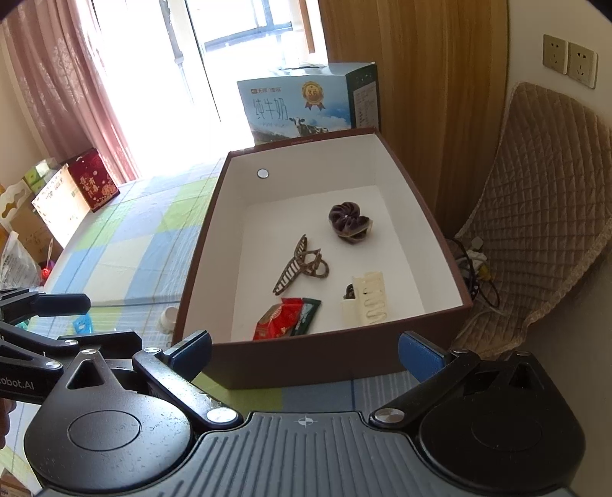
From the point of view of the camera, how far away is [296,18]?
1111mm

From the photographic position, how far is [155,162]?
162.4cm

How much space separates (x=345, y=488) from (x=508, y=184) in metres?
0.80

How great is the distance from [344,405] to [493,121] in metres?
0.84

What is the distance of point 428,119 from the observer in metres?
0.64

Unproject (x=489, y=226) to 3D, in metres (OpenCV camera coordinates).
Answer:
(0.541, -0.111, 0.713)

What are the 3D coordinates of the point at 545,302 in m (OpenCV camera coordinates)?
(0.535, 0.084, 0.467)

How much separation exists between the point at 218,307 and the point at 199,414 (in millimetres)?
282

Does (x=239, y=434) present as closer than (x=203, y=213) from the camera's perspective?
Yes

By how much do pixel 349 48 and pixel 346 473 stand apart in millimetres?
714

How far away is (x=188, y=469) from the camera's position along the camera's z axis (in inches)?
1.52

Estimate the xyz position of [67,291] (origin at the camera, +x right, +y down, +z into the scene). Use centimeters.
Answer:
(-53.1, 5.9, 47.5)

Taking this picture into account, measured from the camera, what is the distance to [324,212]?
47.6 cm

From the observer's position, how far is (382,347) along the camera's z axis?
227 mm

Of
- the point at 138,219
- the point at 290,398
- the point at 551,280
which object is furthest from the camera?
the point at 138,219

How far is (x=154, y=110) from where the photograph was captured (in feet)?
4.85

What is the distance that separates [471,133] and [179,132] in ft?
5.60

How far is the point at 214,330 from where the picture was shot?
0.995ft

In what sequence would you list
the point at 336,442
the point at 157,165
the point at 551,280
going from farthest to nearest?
the point at 157,165, the point at 551,280, the point at 336,442

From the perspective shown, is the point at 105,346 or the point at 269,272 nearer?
the point at 105,346

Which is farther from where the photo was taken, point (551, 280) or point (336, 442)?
point (551, 280)

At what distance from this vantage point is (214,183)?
621 millimetres

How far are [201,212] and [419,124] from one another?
1.940 ft
